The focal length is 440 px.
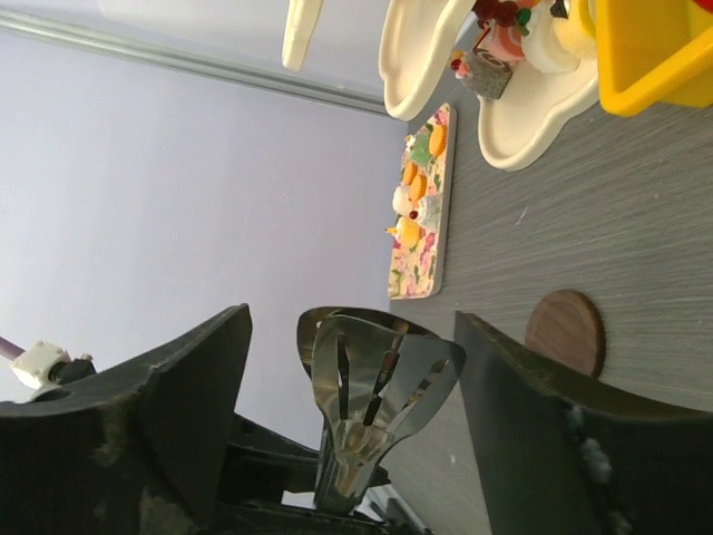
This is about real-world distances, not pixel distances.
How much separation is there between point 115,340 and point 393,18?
2.330 feet

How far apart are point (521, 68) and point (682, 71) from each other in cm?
28.5

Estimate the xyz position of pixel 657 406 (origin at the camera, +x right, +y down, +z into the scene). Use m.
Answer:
(0.049, 0.023, 0.070)

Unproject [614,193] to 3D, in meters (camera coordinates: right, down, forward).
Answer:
(0.193, -0.056, 0.326)

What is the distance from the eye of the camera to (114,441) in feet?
0.23

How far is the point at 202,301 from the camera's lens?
2.749 feet

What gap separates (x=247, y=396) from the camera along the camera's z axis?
840mm

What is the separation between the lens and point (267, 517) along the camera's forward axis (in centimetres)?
21.4

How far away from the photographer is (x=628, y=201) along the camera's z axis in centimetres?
31.2

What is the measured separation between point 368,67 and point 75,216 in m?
0.62

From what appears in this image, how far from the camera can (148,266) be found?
0.82 meters

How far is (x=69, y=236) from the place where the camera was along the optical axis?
0.80m

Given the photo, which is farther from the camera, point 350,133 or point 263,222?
point 350,133

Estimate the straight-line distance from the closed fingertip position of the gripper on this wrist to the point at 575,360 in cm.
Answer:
25.6

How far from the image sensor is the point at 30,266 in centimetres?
77.7

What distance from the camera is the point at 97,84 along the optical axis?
2.730ft

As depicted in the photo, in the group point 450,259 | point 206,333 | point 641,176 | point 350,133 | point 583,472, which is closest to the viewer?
point 583,472

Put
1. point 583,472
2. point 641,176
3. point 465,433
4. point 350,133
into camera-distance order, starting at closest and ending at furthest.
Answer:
point 583,472
point 641,176
point 465,433
point 350,133

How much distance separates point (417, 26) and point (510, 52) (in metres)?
0.10

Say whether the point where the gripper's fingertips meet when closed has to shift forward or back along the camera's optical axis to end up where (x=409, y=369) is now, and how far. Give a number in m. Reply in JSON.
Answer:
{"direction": "back", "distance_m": 0.021}

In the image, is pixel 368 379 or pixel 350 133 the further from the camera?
pixel 350 133

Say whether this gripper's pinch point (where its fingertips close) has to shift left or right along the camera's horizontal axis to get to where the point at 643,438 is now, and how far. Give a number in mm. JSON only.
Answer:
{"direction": "right", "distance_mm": 37}

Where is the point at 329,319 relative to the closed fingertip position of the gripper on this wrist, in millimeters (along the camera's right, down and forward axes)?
(-5, -4, -29)

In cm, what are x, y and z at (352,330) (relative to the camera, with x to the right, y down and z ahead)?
(-0.1, 1.7, 12.0)

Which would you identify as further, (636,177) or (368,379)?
(636,177)

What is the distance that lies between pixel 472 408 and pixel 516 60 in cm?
45.5

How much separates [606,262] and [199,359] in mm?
314
